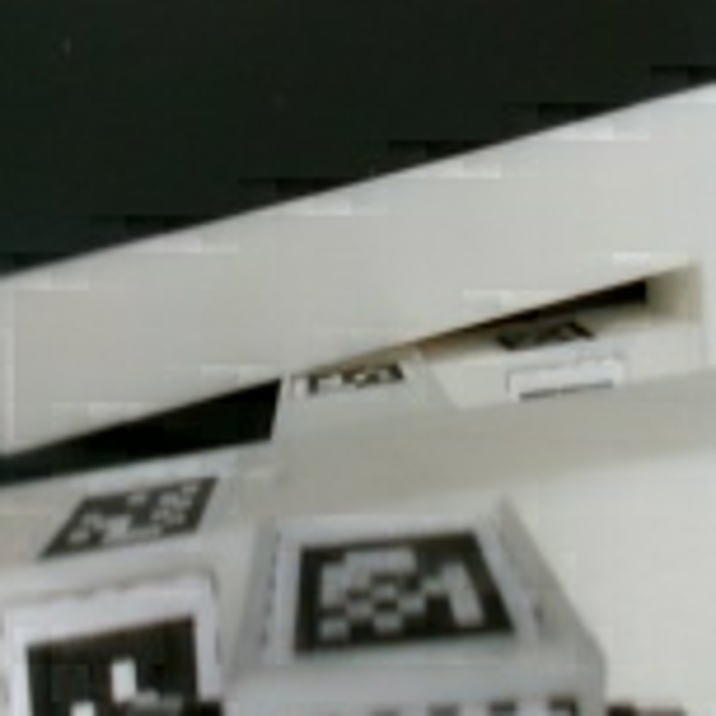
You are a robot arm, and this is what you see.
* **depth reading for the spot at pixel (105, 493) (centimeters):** 10.4
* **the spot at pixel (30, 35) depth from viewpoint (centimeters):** 18.0
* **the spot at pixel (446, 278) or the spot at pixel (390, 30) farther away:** spot at pixel (390, 30)
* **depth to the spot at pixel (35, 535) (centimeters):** 9.7
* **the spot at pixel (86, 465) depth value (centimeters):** 18.5
